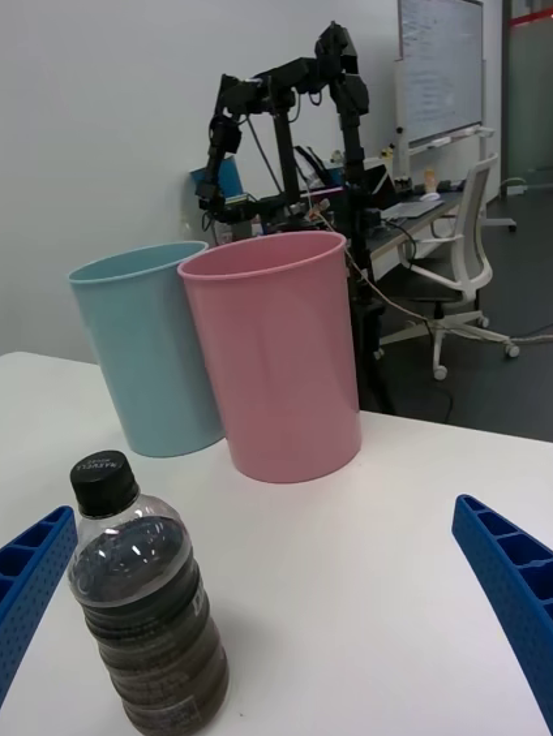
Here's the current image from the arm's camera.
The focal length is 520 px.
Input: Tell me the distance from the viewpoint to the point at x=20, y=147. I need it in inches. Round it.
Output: About 61 inches.
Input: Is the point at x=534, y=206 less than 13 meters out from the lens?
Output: Yes
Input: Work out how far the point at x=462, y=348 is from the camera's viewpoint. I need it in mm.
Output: It's 2670 millimeters away.
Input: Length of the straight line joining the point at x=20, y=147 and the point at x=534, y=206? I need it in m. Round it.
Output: I get 5.43 meters.
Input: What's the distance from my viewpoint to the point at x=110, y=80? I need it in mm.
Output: Around 1781 millimeters.
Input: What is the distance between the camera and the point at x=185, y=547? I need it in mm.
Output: About 282 millimeters from the camera.
